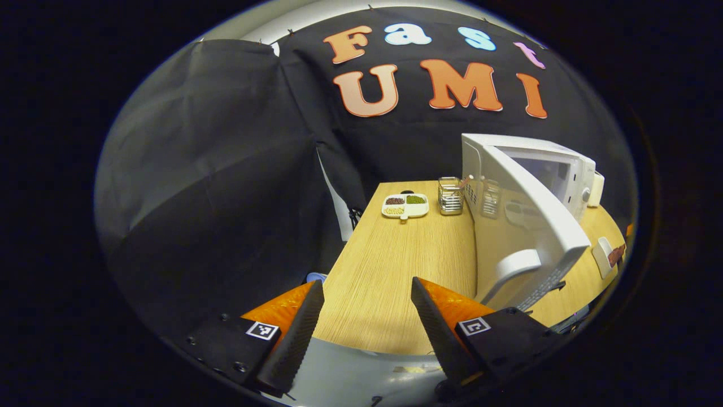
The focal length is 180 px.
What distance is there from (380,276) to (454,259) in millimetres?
179

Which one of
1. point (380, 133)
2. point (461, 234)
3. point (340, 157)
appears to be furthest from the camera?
point (340, 157)

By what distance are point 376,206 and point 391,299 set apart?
42.3cm

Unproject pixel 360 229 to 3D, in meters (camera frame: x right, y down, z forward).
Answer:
(-0.003, 0.079, 0.548)

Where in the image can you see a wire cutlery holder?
(450, 197)

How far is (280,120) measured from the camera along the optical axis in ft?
2.223

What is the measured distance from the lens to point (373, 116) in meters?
0.782

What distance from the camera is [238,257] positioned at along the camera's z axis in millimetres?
510

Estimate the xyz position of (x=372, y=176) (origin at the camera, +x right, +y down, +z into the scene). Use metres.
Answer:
(0.066, -0.193, 1.017)

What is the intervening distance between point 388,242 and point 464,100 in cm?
77.7

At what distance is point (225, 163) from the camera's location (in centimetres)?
46.1

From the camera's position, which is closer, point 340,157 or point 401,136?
point 401,136

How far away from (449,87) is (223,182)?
0.998 meters

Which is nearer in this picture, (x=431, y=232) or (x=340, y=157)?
(x=431, y=232)

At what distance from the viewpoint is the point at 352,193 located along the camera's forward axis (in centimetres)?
109.6

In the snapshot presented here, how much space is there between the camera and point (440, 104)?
2.101 ft

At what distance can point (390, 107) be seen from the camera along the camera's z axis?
0.726 m

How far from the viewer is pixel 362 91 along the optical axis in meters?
0.705
